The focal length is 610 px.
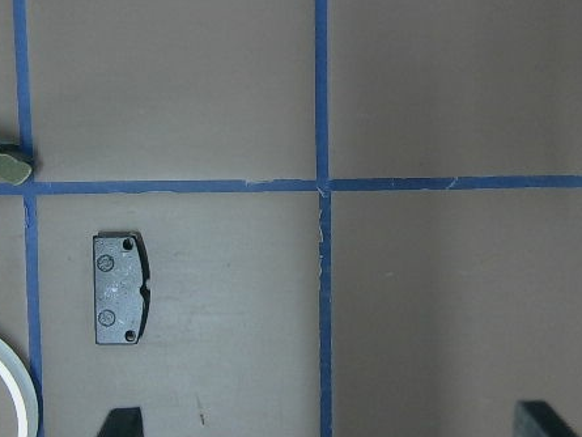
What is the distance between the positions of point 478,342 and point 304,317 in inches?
5.67

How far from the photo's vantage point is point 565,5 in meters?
0.475

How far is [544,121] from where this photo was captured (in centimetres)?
48.5

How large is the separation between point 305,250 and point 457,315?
5.32 inches

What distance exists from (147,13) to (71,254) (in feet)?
0.667

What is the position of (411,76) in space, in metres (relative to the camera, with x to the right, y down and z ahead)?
(0.095, -0.113, 0.480)

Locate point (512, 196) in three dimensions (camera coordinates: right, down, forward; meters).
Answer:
(0.177, -0.017, 0.492)

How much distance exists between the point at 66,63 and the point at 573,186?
1.370 ft

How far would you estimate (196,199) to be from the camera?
48.9cm

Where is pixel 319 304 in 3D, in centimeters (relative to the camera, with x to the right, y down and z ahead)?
(2.3, 7.0, 50.0)

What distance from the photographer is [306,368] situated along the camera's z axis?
50.5 centimetres

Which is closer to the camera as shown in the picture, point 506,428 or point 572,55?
point 572,55

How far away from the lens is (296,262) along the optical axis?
0.496 metres

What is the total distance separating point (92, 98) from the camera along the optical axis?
0.479m

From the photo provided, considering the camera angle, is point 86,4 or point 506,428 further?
point 506,428

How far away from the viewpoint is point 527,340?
50.5cm

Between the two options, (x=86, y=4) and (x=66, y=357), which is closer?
(x=86, y=4)

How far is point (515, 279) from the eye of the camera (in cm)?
49.9

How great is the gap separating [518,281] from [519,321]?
3.3 cm

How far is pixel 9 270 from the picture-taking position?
49.4 centimetres

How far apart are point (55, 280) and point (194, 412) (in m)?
0.158
